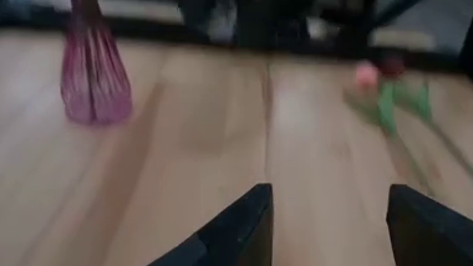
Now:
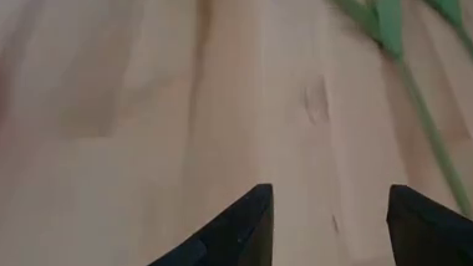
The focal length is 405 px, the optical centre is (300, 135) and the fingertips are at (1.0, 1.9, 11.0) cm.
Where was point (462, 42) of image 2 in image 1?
[433, 129]
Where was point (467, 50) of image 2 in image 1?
[436, 133]
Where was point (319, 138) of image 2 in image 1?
[346, 172]
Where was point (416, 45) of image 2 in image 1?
[404, 128]
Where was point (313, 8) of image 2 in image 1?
[337, 105]
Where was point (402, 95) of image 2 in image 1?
[397, 152]
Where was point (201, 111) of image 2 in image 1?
[272, 151]
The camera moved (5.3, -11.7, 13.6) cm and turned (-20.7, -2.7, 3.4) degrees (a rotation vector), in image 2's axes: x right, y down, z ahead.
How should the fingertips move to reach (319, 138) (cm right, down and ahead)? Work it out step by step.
In image 1: (346, 172)
Lens distortion: small
Without the rotation = (346, 172) rotated by (20.7, 2.7, -3.4) degrees = (365, 19)
Disparity in y = 19 - 138 = -119 px
Pixels from centre = 19 - 135 = -116 px
Depth = (focal length × move down - pixels from centre × move ahead) / disparity = (405 × (-11.7) - (-116) × 13.6) / (-119) = (-4738.5 - (-1577.6)) / (-119) = -3160.9 / (-119) = 26.6 cm
Right of the camera = (x - centre x) × depth / focal length = (319 - 300) × 26.6 / 405 = 1.2 cm
Down from the camera = (y - centre y) × depth / focal length = (138 - 135) × 26.6 / 405 = 0.2 cm
Offset = (right, down, depth) - fingertips = (1.2, 0.2, 26.6) - (1.0, 1.9, 11.0) = (0.2, -1.7, 15.6) cm
Is that point where the fingertips would close? no
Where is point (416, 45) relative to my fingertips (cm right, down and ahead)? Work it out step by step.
In image 1: (404, 128)
Lens distortion: small
Without the rotation = (404, 128) rotated by (20.7, 2.7, -3.4) degrees = (429, -35)
Disparity in y = -35 - 45 = -80 px
Pixels from centre = -35 - 135 = -170 px
Depth = (focal length × move down - pixels from centre × move ahead) / disparity = (405 × (-11.7) - (-170) × 13.6) / (-80) = (-4738.5 - (-2312)) / (-80) = -2426.5 / (-80) = 30.3 cm
Right of the camera = (x - centre x) × depth / focal length = (416 - 300) × 30.3 / 405 = 8.7 cm
Down from the camera = (y - centre y) × depth / focal length = (45 - 135) × 30.3 / 405 = -6.7 cm
Offset = (right, down, depth) - fingertips = (8.7, -6.7, 30.3) - (1.0, 1.9, 11.0) = (7.7, -8.6, 19.3) cm
Is that point where the fingertips would close? no
